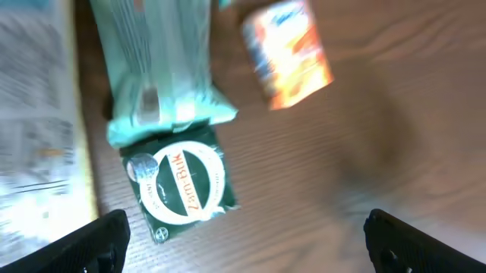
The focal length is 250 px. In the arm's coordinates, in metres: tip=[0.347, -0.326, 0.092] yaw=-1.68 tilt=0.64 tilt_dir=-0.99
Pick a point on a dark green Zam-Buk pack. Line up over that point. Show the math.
Dark green Zam-Buk pack: pixel (185, 186)
Going straight down, the gripper lands at: (185, 180)
Gap right in the image ≈ 0.000 m
Gap up in the image ≈ -0.004 m
Image right, in the arm's axes = (cos(yaw), sin(yaw)) = (cos(-1.68), sin(-1.68)) = (-0.109, -0.994)
Image up, in the arm's axes = (-sin(yaw), cos(yaw)) = (0.994, -0.109)
Move = gap right · image right + gap up · image up = 0.000 · (-0.109, -0.994) + (-0.004) · (0.994, -0.109) = (-0.004, 0.000) m
New position = tip + move = (0.347, -0.326) + (-0.004, 0.000) = (0.343, -0.326) m
Length of the move = √((-0.004)² + 0.000²) = 0.004 m
Lined up before moving (within 0.02 m)? 0.004 < 0.02, so yes
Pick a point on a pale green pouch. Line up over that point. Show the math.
Pale green pouch: pixel (163, 68)
Going straight down, the gripper lands at: (185, 180)
Gap right in the image ≈ -0.016 m
Gap up in the image ≈ 0.069 m
Image right, in the arm's axes = (cos(yaw), sin(yaw)) = (cos(-1.68), sin(-1.68)) = (-0.109, -0.994)
Image up, in the arm's axes = (-sin(yaw), cos(yaw)) = (0.994, -0.109)
Move = gap right · image right + gap up · image up = -0.016 · (-0.109, -0.994) + 0.069 · (0.994, -0.109) = (0.070, 0.008) m
New position = tip + move = (0.347, -0.326) + (0.070, 0.008) = (0.417, -0.318) m
Length of the move = √(0.070² + 0.008²) = 0.070 m
Lined up before moving (within 0.02 m)? 0.070 ≥ 0.02, so no
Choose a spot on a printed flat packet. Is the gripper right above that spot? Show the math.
Printed flat packet: pixel (37, 114)
Going straight down, the gripper lands at: (185, 180)
Gap right in the image ≈ -0.073 m
Gap up in the image ≈ 0.041 m
Image right, in the arm's axes = (cos(yaw), sin(yaw)) = (cos(-1.68), sin(-1.68)) = (-0.109, -0.994)
Image up, in the arm's axes = (-sin(yaw), cos(yaw)) = (0.994, -0.109)
Move = gap right · image right + gap up · image up = -0.073 · (-0.109, -0.994) + 0.041 · (0.994, -0.109) = (0.049, 0.068) m
New position = tip + move = (0.347, -0.326) + (0.049, 0.068) = (0.396, -0.258) m
Length of the move = √(0.049² + 0.068²) = 0.084 m
Lined up (within 0.02 m)? 0.084 ≥ 0.02, so no
